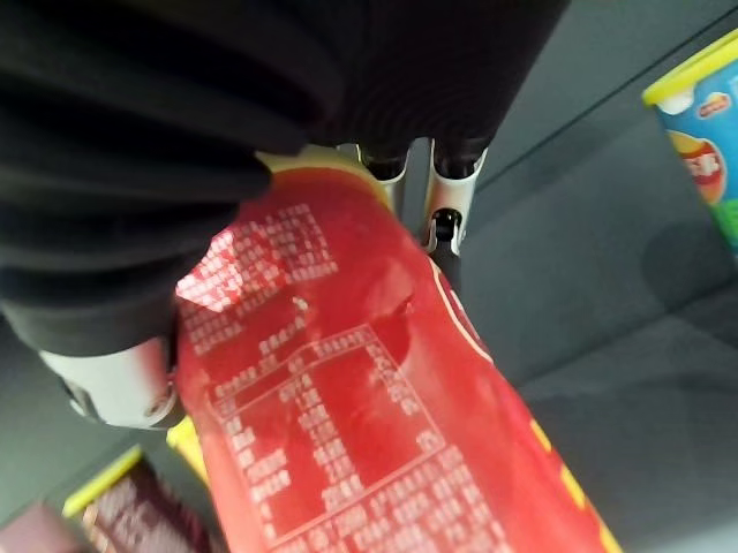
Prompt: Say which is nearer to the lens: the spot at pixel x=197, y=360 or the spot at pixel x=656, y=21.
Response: spot at pixel x=197, y=360

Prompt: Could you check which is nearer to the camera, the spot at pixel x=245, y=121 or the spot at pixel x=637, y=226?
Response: spot at pixel x=245, y=121

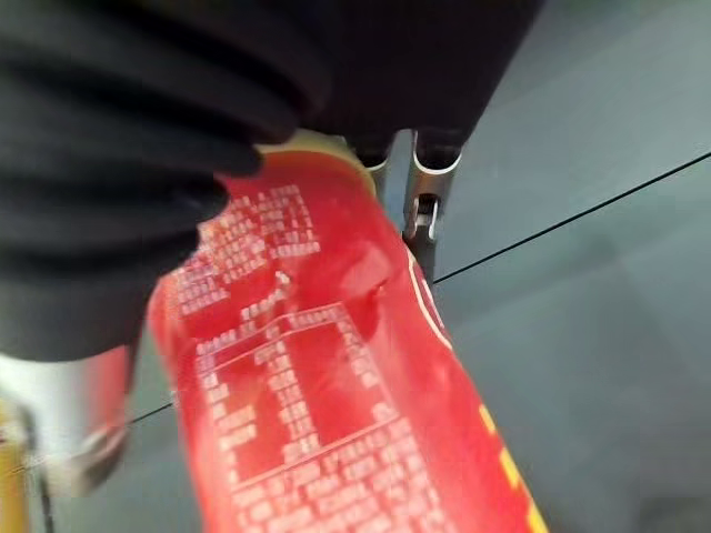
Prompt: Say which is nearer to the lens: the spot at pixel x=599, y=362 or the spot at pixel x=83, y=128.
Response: spot at pixel x=83, y=128

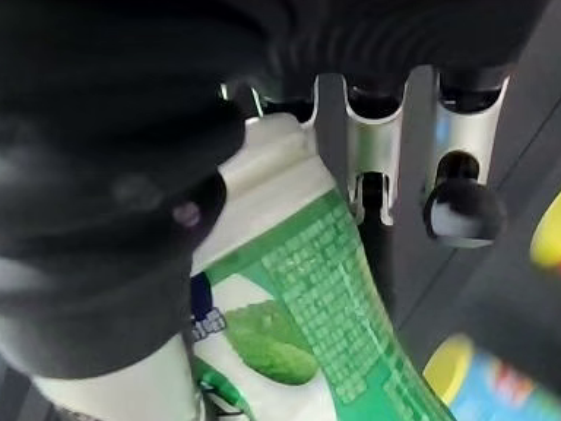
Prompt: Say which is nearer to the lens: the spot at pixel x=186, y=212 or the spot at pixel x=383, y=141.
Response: spot at pixel x=186, y=212

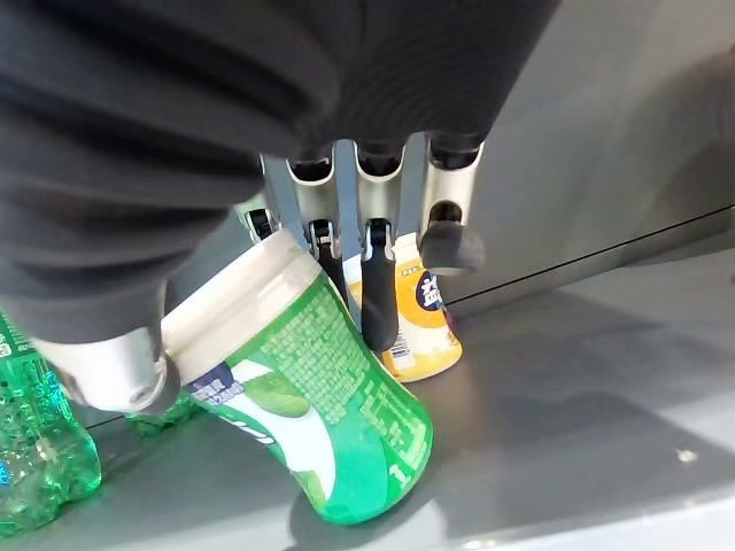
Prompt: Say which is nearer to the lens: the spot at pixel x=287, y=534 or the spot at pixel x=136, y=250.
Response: spot at pixel x=136, y=250

